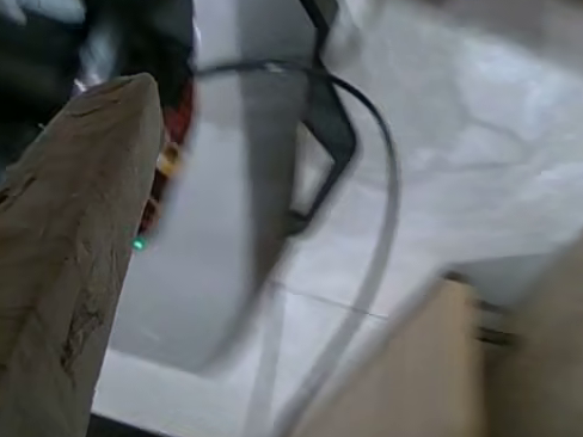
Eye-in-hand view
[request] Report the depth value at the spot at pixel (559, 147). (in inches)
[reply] 35.4 in
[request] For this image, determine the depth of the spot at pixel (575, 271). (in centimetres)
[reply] 102.3 cm
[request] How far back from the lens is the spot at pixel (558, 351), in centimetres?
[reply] 101.1 cm
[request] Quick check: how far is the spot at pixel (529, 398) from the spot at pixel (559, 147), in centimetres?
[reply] 36.6 cm
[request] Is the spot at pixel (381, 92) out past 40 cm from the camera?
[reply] yes
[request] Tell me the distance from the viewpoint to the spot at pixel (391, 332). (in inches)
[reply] 49.0 in
